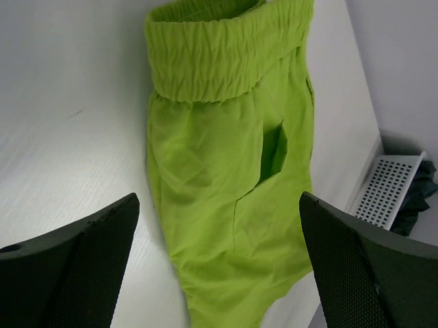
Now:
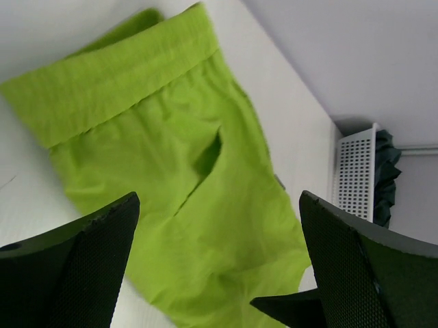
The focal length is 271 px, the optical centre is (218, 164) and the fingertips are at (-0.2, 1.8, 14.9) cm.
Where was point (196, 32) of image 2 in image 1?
[301, 17]
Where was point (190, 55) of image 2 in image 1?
[291, 40]
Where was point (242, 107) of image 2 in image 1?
[307, 104]
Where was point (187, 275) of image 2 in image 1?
[212, 245]
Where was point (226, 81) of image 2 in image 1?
[302, 74]
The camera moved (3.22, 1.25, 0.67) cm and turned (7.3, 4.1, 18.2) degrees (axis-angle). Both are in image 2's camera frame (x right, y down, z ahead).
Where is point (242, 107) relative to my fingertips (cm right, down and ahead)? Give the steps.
Same point in image 1: (307, 104)
Lens distortion: small
Without the rotation = (307, 104) rotated by (-7.3, -4.1, -18.2) degrees = (268, 119)
Parallax in x = 268 - 242 = 26 px
Pixels from centre = 268 - 218 = 50 px
Depth = (focal length * move right - pixels from centre * move ahead) / parallax = (271 * 3.22 - 50 * 0.67) / 26 = (872.62 - 33.5) / 26 = 839.12 / 26 = 32.3 cm
Right of the camera = (x - centre x) * depth / focal length = (242 - 218) * 32.3 / 271 = 2.9 cm
Down from the camera = (y - centre y) * depth / focal length = (107 - 164) * 32.3 / 271 = -6.8 cm
From the fingertips = (right, down, depth) - fingertips = (2.9, -6.8, 32.3) - (-0.2, 1.8, 14.9) = (3.1, -8.6, 17.4) cm
Between the fingers? no
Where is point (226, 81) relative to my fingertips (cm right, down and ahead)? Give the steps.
Same point in image 1: (302, 74)
Lens distortion: small
Without the rotation = (302, 74) rotated by (-7.3, -4.1, -18.2) degrees = (254, 94)
Parallax in x = 254 - 226 = 28 px
Pixels from centre = 254 - 218 = 36 px
Depth = (focal length * move right - pixels from centre * move ahead) / parallax = (271 * 3.22 - 36 * 0.67) / 28 = (872.62 - 24.12) / 28 = 848.5 / 28 = 30.3 cm
Right of the camera = (x - centre x) * depth / focal length = (226 - 218) * 30.3 / 271 = 0.9 cm
Down from the camera = (y - centre y) * depth / focal length = (81 - 164) * 30.3 / 271 = -9.3 cm
From the fingertips = (right, down, depth) - fingertips = (0.9, -9.3, 30.3) - (-0.2, 1.8, 14.9) = (1.1, -11.1, 15.4) cm
Between the fingers? no
